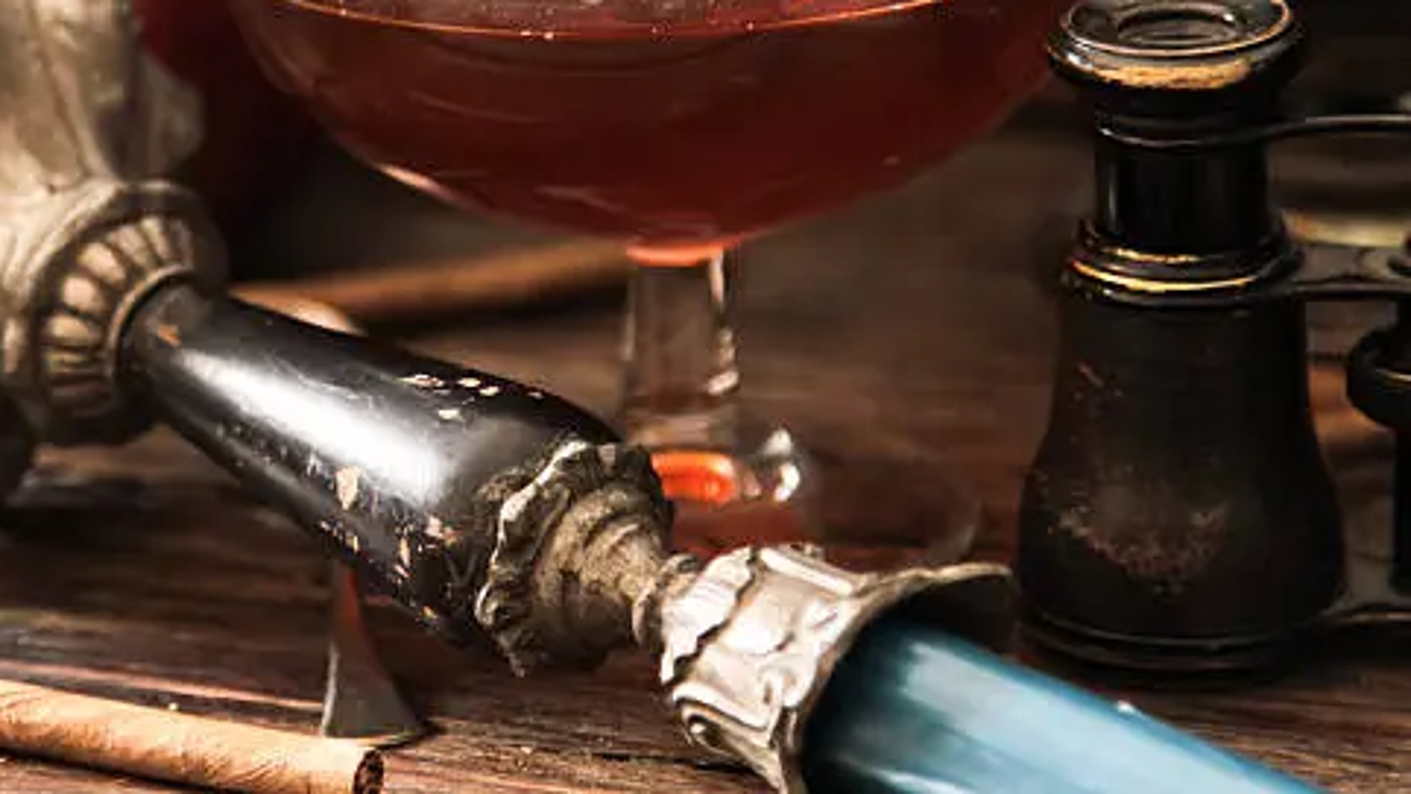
Operator: Could you tell me the width of the glass stem?
Robot: 13 millimeters
Operator: Along its longest axis, how long is the glass stem?
Robot: 21 millimeters
Operator: Between the glass stem at pixel (x=680, y=358) and the glass foot base at pixel (x=821, y=502), what's the distance?
Robot: 24 millimeters
